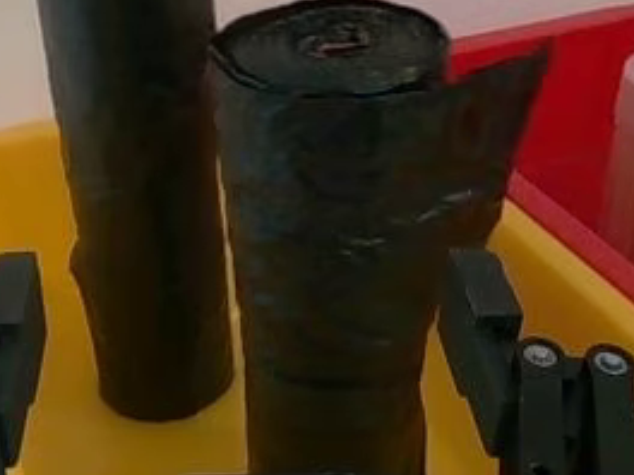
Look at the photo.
far object point [18, 212] vs point [522, 101]: Point [18, 212]
d(point [157, 241], point [279, 193]): 10 cm
lens-to-point [279, 193] distance: 19 cm
